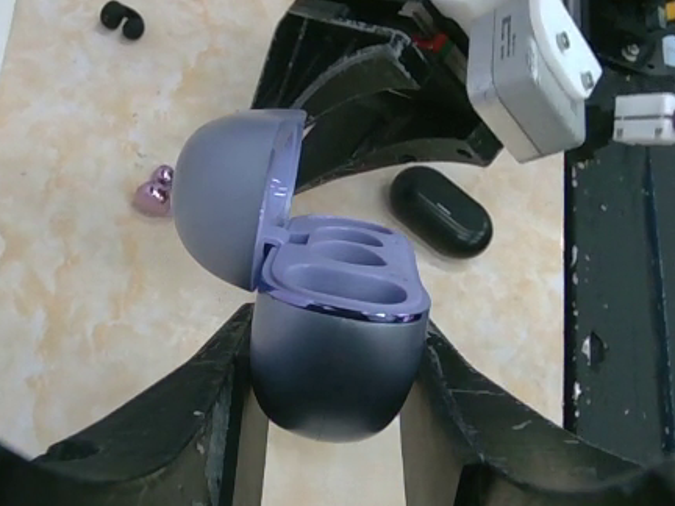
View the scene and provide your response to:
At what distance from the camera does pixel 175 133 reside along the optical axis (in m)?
0.39

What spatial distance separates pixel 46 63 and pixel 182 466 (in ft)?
1.23

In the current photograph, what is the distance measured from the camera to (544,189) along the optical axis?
45.3cm

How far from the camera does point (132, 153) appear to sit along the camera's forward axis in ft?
1.22

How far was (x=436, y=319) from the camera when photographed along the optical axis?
1.252 ft

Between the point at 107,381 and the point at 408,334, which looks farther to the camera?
the point at 107,381

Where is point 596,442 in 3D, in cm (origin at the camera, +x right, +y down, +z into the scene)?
(14.2, 10.4, 37.4)

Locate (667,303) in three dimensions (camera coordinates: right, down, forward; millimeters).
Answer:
(211, 32, 433)

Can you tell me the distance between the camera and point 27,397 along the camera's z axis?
0.980ft

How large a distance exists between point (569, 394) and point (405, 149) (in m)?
0.18

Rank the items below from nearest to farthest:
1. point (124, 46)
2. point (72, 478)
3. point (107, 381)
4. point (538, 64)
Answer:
point (72, 478)
point (538, 64)
point (107, 381)
point (124, 46)

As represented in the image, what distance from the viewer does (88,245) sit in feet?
1.11

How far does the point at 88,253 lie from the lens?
33.7 centimetres

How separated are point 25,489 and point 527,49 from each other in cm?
20.4

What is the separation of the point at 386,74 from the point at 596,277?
24.0cm

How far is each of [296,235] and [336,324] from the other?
0.02m

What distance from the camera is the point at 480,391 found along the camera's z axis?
0.318ft

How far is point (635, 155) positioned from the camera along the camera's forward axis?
0.49m

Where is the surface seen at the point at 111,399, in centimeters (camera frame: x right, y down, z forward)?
(-10.4, 6.7, 30.9)

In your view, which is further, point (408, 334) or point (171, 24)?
point (171, 24)

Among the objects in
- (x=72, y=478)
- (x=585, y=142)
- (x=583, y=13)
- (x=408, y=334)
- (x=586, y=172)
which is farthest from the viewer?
(x=583, y=13)

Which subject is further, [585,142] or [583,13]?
[583,13]

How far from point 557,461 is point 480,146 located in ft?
0.74
